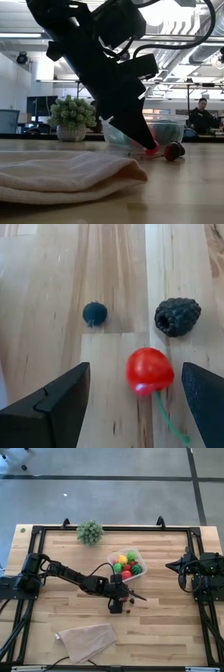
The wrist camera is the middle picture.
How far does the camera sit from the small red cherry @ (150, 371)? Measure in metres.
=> roughly 0.106 m
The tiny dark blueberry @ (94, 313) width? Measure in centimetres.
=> roughly 1.5 cm
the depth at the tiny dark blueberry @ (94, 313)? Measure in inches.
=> roughly 4.9 in
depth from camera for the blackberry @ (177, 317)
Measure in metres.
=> roughly 0.108 m
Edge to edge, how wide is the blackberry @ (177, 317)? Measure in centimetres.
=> roughly 2.5 cm
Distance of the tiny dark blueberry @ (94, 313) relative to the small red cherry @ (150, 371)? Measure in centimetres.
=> roughly 4.9 cm
